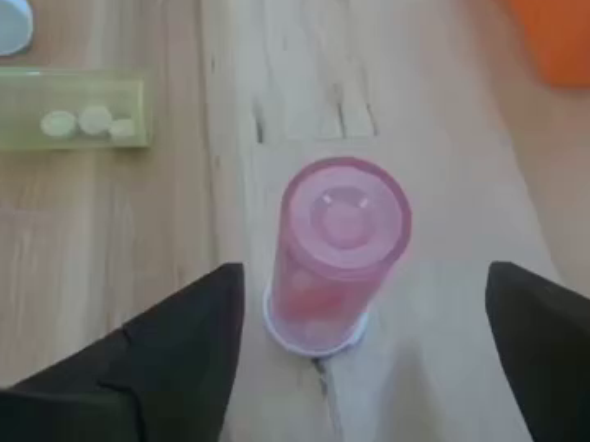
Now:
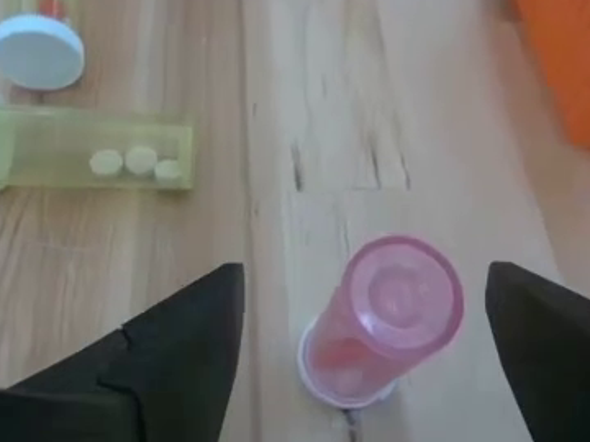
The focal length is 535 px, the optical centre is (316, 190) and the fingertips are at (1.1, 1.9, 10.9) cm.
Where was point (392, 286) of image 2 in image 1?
[337, 208]
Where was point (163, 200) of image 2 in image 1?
[119, 159]
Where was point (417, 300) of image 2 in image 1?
[364, 217]
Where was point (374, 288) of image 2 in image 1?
[318, 214]
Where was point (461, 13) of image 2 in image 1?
out of view
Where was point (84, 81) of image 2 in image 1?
[35, 46]
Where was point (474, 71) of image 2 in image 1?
[443, 19]
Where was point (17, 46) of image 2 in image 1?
out of view
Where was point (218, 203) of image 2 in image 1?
[179, 161]
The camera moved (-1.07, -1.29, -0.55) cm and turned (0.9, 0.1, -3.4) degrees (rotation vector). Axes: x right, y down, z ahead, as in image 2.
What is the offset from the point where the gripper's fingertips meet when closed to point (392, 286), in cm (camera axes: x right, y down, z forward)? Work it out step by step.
Same point in image 1: (337, 208)
Lens distortion: small
Corrected for the turn = (337, 208) rotated by (-0.9, -0.1, 3.4) degrees = (335, 218)
Disparity in y = 218 - 286 = -68 px
Pixels from centre = 218 - 190 = 28 px
Depth = (focal length * move down - pixels from centre * move ahead) / disparity = (535 * (-1.29) - 28 * (-0.55)) / (-68) = (-690.15 - (-15.4)) / (-68) = -674.75 / (-68) = 9.9 cm
Right of the camera = (x - centre x) * depth / focal length = (392 - 316) * 9.9 / 535 = 1.4 cm
Down from the camera = (y - centre y) * depth / focal length = (286 - 190) * 9.9 / 535 = 1.8 cm
From the fingertips = (right, down, depth) - fingertips = (1.4, 1.8, 9.9) - (1.1, 1.9, 10.9) = (0.3, -0.1, -1.0) cm
Between the fingers? yes
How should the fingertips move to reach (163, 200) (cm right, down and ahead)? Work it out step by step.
Same point in image 1: (119, 159)
Lens distortion: small
Corrected for the turn = (119, 159) rotated by (-0.9, -0.1, 3.4) degrees = (120, 156)
Disparity in y = 156 - 200 = -44 px
Pixels from centre = 156 - 190 = -34 px
Depth = (focal length * move down - pixels from centre * move ahead) / disparity = (535 * (-1.29) - (-34) * (-0.55)) / (-44) = (-690.15 - 18.7) / (-44) = -708.85 / (-44) = 16.1 cm
Right of the camera = (x - centre x) * depth / focal length = (163 - 316) * 16.1 / 535 = -4.6 cm
Down from the camera = (y - centre y) * depth / focal length = (200 - 190) * 16.1 / 535 = 0.3 cm
From the fingertips = (right, down, depth) - fingertips = (-4.6, 0.3, 16.1) - (1.1, 1.9, 10.9) = (-5.7, -1.6, 5.2) cm
Between the fingers? no
